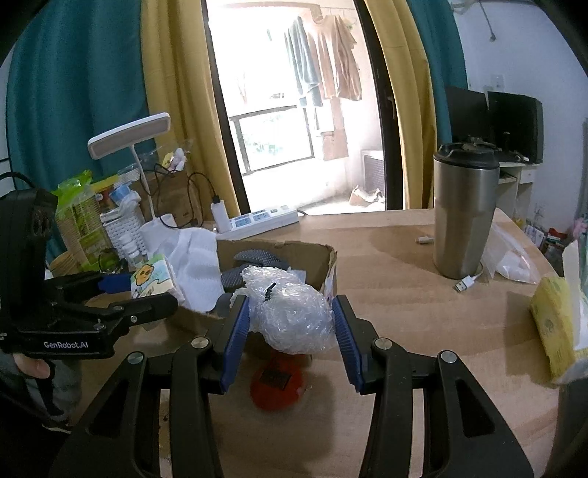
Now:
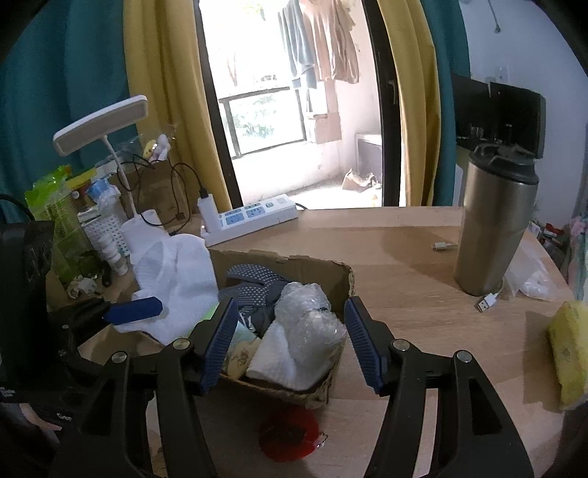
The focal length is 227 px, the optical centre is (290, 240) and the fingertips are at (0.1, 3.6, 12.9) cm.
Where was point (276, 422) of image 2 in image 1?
[265, 369]
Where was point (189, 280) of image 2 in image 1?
[197, 261]
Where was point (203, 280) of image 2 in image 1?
[208, 263]
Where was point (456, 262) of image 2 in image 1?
[435, 250]
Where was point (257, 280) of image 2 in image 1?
[258, 261]
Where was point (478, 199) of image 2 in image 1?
[443, 188]
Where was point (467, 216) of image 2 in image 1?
[437, 205]
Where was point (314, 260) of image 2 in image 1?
[304, 244]
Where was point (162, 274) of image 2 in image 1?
[175, 252]
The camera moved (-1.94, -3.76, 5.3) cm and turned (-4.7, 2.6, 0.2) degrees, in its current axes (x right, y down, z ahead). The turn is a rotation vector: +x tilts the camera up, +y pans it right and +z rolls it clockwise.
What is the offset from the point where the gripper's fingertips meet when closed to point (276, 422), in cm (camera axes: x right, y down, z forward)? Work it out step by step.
Same point in image 1: (265, 369)
Lens distortion: too large to triangulate
Estimated depth ≈ 13.1 cm
Right of the camera ≈ -1.1 cm
Down from the camera ≈ 13.8 cm
Offset = (right, down, depth) − fingertips = (-1.1, 13.8, 13.1) − (0.1, 3.6, 12.9) = (-1.2, 10.2, 0.2) cm
Between the fingers? no
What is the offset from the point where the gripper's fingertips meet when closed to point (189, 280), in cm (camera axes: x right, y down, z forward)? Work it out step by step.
Same point in image 1: (197, 261)
Lens distortion: small
Corrected for the turn = (197, 261) rotated by (4.7, -2.6, -0.2) degrees = (185, 243)
Disparity in y = 243 − 280 = -37 px
Pixels from centre = 243 − 240 = 3 px
Depth = (focal length × move down − pixels from centre × move ahead) ÷ disparity = (227 × (-3.76) − 3 × 5.3) ÷ (-37) = (-853.52 − 15.9) ÷ (-37) = -869.42 ÷ (-37) = 23.5 cm
Right of the camera ≈ -11.3 cm
Down from the camera ≈ 4.5 cm
Offset = (right, down, depth) − fingertips = (-11.3, 4.5, 23.5) − (0.1, 3.6, 12.9) = (-11.4, 0.9, 10.6) cm
Between the fingers? no
